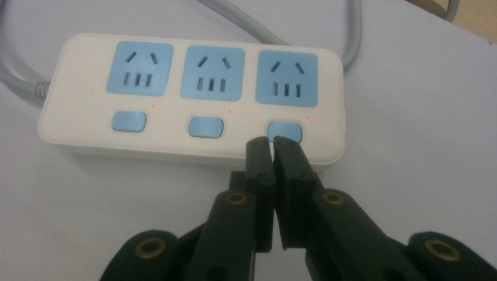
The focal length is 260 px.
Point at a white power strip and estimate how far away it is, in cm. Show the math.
Position in the image: (160, 98)
Edges: (49, 92), (344, 111)
Apparent size = √((344 - 49)² + (111 - 92)²) = 296 px
True size ≈ 16.6 cm
Distance from the camera = focal length · true size / apparent size = 260 · 16.6 / 296 = 14.6 cm
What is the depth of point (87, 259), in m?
0.148
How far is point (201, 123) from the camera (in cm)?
13.8
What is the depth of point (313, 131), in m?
0.138
